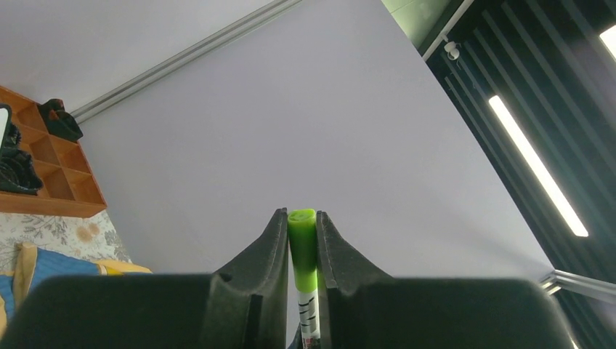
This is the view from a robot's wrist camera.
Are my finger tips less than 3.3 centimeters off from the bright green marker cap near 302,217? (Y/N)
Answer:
Y
